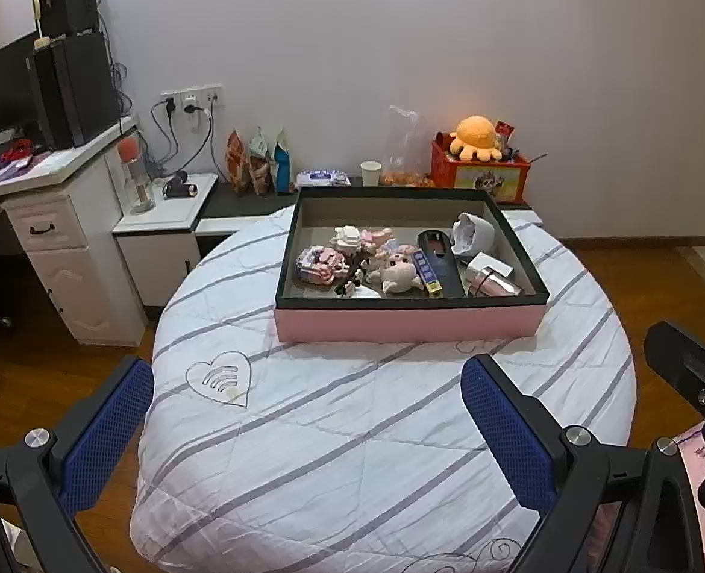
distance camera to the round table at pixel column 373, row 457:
28.1cm
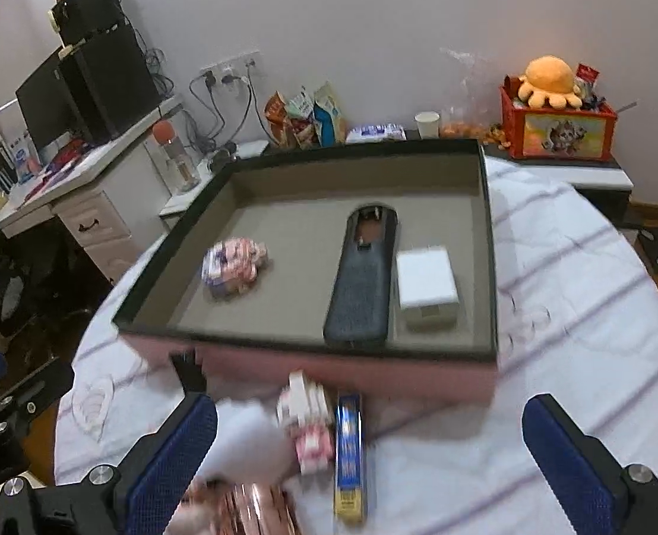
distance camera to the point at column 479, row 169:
30.6cm
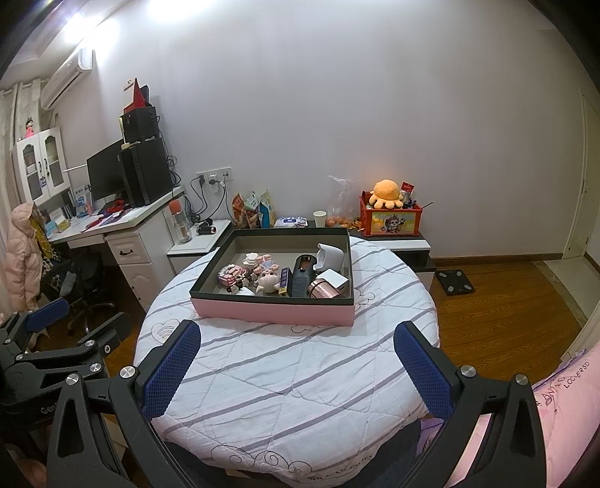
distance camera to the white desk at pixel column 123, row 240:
99.2cm
